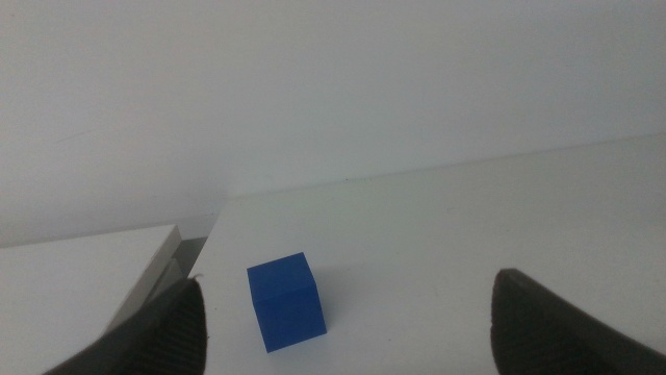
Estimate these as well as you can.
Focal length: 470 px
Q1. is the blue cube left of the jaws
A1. yes

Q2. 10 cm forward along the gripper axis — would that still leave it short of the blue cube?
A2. yes

